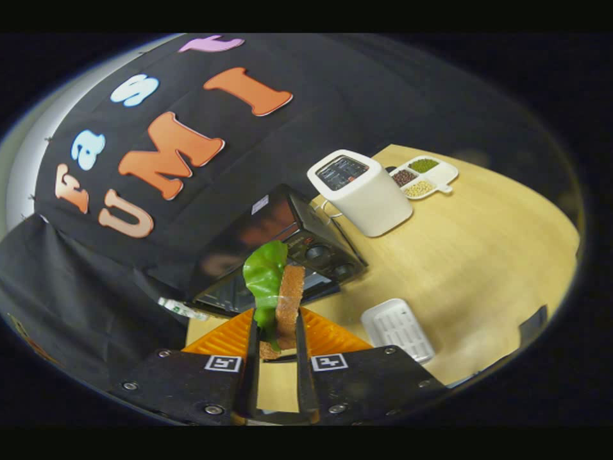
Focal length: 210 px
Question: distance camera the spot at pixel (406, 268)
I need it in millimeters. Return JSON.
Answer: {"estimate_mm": 305}

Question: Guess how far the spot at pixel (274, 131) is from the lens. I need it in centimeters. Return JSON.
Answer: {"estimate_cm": 61.7}

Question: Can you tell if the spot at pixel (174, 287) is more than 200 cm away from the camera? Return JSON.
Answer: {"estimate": false}

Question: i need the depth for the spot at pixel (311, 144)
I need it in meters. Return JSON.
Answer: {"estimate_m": 0.662}

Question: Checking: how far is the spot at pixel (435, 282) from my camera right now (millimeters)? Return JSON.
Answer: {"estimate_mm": 255}

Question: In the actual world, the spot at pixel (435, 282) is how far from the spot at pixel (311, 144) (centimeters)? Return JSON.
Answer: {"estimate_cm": 60.6}

